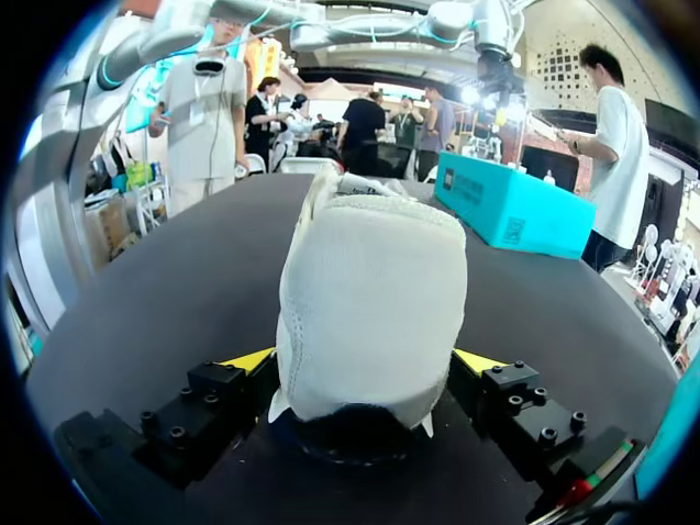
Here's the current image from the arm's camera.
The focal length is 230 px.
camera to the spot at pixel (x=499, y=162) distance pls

Close to 330 centimetres.

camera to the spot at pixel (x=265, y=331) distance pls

Close to 17 centimetres.

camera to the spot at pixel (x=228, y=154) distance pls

Close to 96 centimetres.

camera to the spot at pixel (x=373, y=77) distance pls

Close to 482 centimetres.

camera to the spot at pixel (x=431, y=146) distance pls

Close to 231 centimetres.

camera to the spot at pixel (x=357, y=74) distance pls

Close to 481 centimetres.

